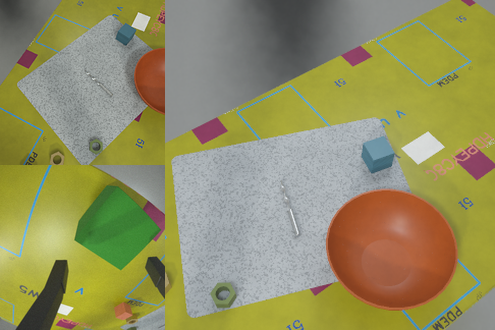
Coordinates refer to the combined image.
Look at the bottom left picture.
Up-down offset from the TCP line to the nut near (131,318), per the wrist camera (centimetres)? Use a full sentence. From the hand camera's perspective, the nut near (131,318) is offset from the gripper centerline by 23.7 centimetres down.
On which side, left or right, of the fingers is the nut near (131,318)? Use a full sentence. To grasp the nut near (131,318), the jaws have to slide right.
